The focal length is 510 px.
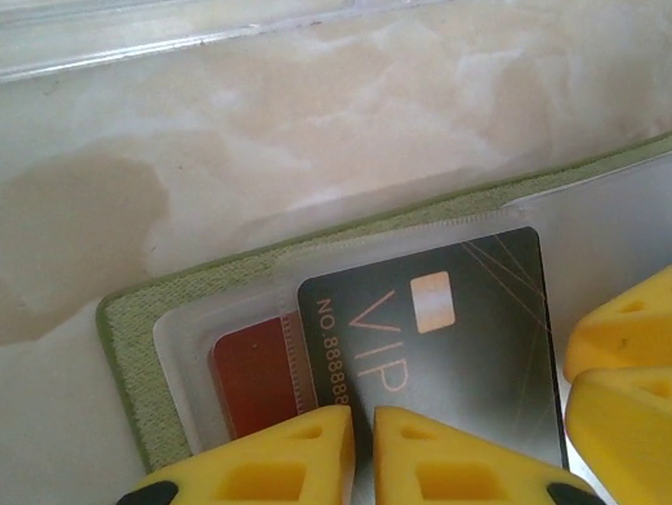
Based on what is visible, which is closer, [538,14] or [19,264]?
[19,264]

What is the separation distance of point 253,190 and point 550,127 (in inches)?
3.21

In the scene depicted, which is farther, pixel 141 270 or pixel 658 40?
pixel 658 40

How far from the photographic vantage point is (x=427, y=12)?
0.362 feet

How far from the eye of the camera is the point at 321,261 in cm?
9.5

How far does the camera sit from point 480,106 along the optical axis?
11.9cm

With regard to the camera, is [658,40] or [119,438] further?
[658,40]

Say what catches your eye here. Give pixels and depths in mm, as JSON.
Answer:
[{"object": "card holder", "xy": [397, 222], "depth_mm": 109}]

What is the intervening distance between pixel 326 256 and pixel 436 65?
52 mm

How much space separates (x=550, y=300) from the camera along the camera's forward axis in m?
0.119

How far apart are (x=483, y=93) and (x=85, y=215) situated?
89 mm

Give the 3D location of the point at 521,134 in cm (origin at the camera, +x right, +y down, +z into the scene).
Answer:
(4.7, -2.9, 12.5)

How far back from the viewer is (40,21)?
0.079 metres

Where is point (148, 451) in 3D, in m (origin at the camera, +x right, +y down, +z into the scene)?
(-0.032, 0.034, 0.089)

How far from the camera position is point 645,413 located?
80 mm

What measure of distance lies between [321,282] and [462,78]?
60 mm

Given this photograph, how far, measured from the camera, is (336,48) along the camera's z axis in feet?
0.332

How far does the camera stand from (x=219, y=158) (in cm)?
9.3
